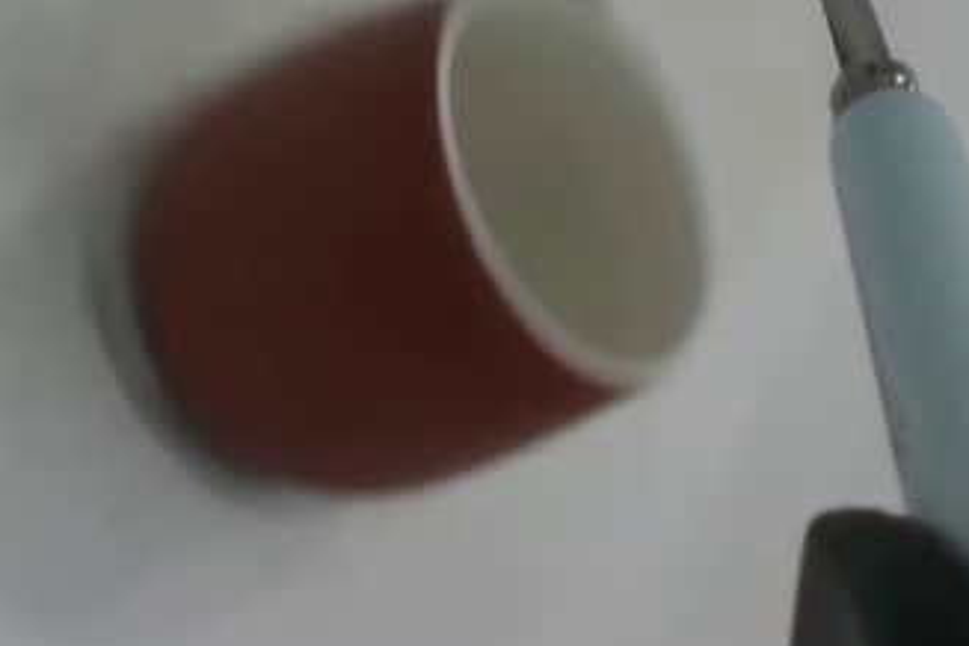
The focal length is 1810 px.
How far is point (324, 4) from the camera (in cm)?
44.8
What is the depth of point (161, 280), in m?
0.358
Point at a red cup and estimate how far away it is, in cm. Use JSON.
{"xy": [416, 247], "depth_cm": 31.5}
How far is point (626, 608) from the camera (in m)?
0.463
